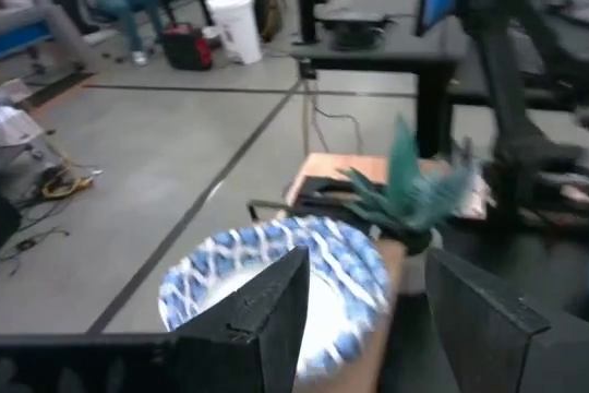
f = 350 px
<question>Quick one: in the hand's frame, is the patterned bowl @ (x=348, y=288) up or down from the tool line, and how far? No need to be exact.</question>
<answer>down by 5 inches</answer>
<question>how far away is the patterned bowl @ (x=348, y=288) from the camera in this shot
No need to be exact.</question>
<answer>about 13 inches</answer>
